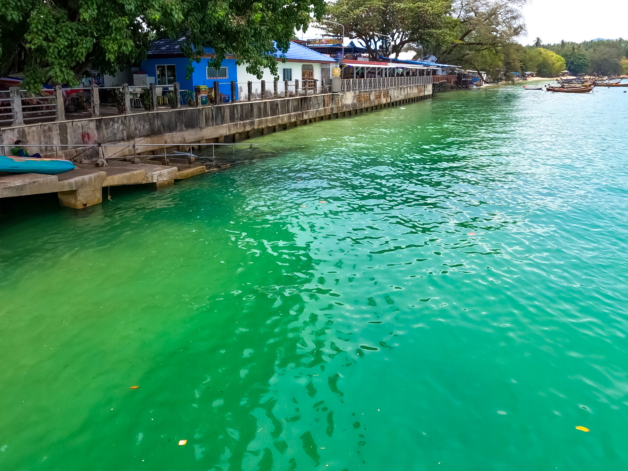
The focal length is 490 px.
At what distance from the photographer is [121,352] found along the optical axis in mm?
7272

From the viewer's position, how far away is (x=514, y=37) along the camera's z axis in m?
78.9

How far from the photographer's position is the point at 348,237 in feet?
39.0

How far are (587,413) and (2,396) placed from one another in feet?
24.4

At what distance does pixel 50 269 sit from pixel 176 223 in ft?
11.5

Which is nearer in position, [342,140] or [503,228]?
[503,228]

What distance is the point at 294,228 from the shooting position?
41.6ft

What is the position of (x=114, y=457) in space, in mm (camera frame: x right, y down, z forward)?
(-2186, 2431, 5387)

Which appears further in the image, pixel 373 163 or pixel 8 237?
pixel 373 163

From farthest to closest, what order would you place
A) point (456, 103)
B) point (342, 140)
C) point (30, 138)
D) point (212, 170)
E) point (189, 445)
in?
1. point (456, 103)
2. point (342, 140)
3. point (212, 170)
4. point (30, 138)
5. point (189, 445)

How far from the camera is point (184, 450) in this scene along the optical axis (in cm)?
548

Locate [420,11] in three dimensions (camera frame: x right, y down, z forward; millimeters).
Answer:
(12930, -27175, 59732)

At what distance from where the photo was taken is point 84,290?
9176 millimetres

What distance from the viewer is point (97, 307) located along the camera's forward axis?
28.2ft

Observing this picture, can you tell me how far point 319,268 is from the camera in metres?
10.2

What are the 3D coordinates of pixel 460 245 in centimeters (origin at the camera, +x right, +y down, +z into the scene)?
(338, 24, 1133)

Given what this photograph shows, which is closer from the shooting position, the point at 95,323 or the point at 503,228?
the point at 95,323

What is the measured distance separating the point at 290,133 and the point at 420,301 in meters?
22.7

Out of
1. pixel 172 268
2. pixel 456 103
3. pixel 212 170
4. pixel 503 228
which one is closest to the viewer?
pixel 172 268

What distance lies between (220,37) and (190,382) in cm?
1594

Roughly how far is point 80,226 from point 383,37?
60.7m

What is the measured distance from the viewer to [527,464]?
532 cm

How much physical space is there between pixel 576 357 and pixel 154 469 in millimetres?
5962
